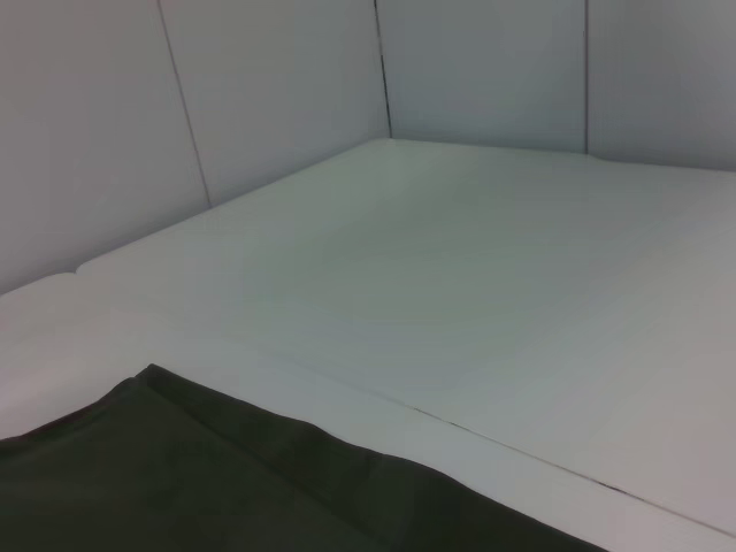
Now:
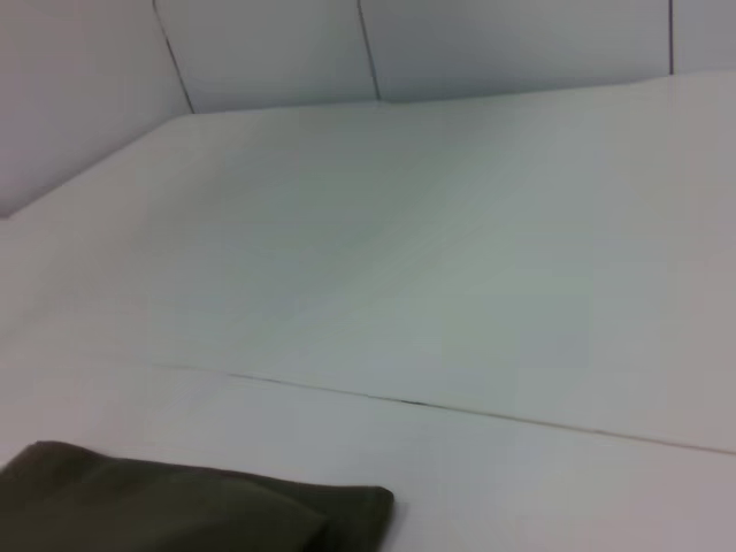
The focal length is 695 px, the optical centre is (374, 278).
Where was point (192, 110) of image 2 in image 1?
[392, 136]
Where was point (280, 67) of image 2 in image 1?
[488, 106]
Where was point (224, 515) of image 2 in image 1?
out of view
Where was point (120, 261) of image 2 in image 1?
[314, 271]
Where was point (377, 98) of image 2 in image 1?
[585, 152]
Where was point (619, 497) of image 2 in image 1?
out of view
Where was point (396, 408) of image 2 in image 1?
[593, 492]
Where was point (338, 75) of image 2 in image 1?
[547, 122]
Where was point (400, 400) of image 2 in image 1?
[598, 484]
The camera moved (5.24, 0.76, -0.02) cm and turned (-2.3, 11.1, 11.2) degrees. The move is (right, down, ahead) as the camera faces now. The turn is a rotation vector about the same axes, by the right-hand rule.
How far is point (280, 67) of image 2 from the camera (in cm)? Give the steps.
Match in image 1: (488, 106)
Lens distortion: small
Without the rotation = (488, 106) rotated by (2.3, -11.1, -11.2) degrees = (315, 72)
Shift in x = 315 - 280 = 35 px
Pixels from centre = 315 - 374 = -59 px
Depth = (focal length · move right - pixels from centre · move ahead) / shift = (695 · 5.24 - (-59) · (-0.02)) / 35 = (3641.8 - 1.18) / 35 = 3640.62 / 35 = 104.0 cm
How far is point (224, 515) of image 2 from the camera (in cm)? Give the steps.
Match in image 1: out of view, so can't triangulate
Estimated depth ≈ 38.3 cm
